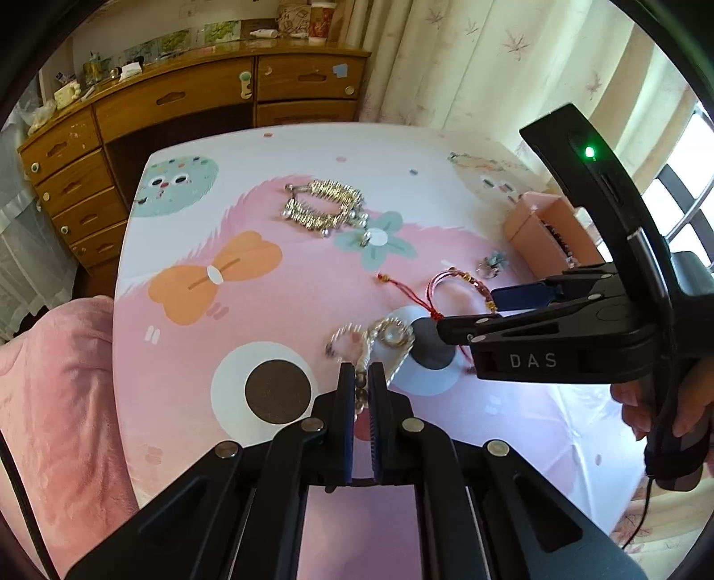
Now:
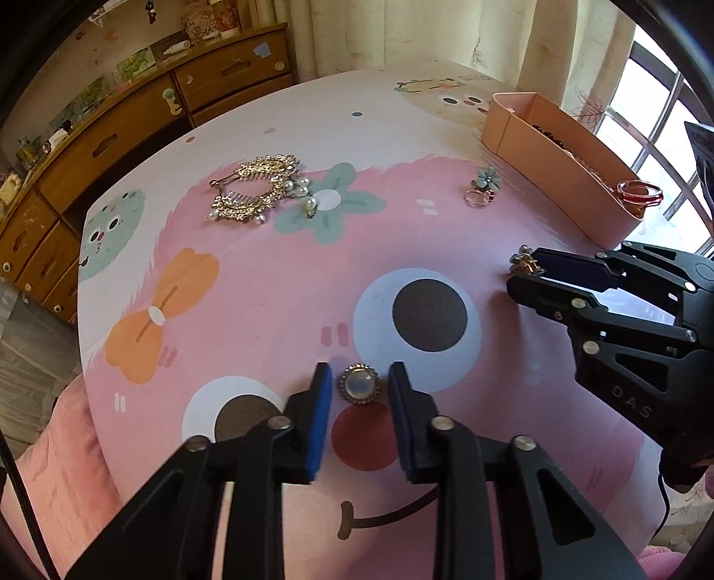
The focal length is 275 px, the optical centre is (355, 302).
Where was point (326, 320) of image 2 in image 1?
[359, 324]
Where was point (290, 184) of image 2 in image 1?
[353, 214]
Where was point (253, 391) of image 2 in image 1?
[290, 358]
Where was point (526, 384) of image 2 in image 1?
[486, 411]
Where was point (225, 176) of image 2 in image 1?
[298, 185]
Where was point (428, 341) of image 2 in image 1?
[425, 360]
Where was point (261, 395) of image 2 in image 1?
[295, 363]
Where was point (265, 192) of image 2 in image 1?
[332, 213]
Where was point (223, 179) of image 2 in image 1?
[297, 186]
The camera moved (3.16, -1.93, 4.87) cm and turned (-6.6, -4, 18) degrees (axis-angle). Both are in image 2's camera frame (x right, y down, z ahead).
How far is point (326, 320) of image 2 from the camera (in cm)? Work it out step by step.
In image 1: (359, 324)
Lens distortion: small
With the camera's turn undone = (359, 324) rotated by (6.6, 4, -18) degrees = (380, 287)
Disparity in x = 380 - 326 = 54 px
Pixels from centre = 380 - 355 = 25 px
Depth = (focal length × move right - pixels from centre × move ahead) / disparity = (275 × 3.16 - 25 × 4.87) / 54 = (869 - 121.75) / 54 = 747.25 / 54 = 13.8 cm
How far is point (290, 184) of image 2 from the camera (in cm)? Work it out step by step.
In image 1: (353, 214)
Lens distortion: too large to triangulate
Estimated depth ≈ 18.3 cm
